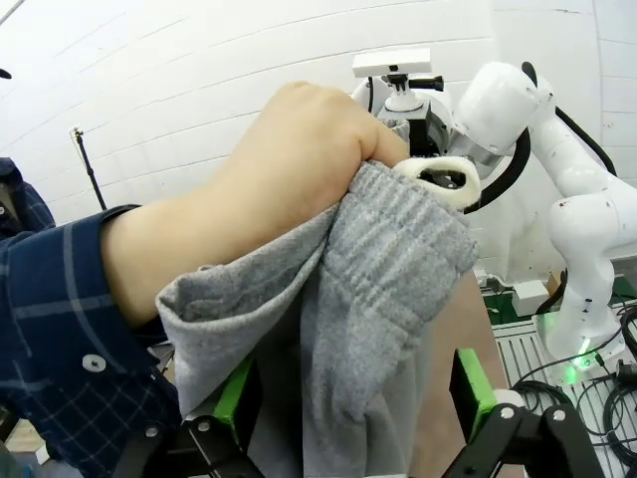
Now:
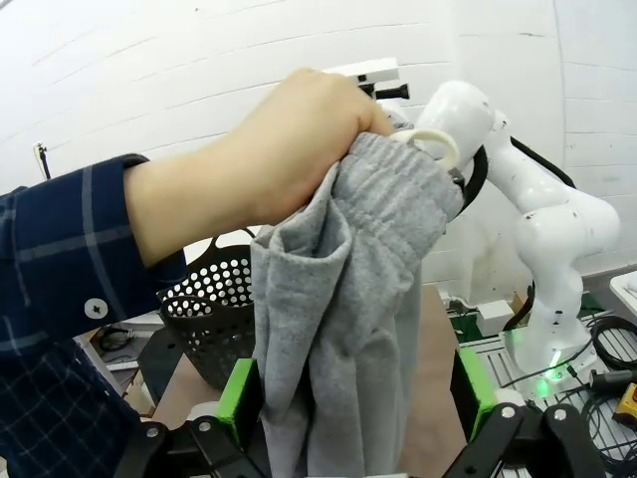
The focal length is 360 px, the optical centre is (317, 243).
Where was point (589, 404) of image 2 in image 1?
[614, 394]
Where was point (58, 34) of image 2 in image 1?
[87, 19]
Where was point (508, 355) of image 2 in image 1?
[539, 339]
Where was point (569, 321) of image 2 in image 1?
[599, 309]
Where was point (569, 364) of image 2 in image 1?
[598, 353]
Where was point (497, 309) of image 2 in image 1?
[532, 289]
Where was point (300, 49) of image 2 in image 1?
[334, 26]
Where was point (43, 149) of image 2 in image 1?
[79, 133]
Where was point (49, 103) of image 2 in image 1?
[83, 86]
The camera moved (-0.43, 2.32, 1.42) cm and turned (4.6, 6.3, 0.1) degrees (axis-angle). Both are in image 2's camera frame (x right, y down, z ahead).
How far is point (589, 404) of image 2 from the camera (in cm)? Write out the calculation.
Match in image 1: (614, 394)
Lens distortion: too large to triangulate
Depth ≈ 56.4 cm
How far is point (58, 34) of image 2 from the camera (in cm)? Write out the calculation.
Match in image 1: (87, 19)
Lens distortion: too large to triangulate
Depth ≈ 139.8 cm
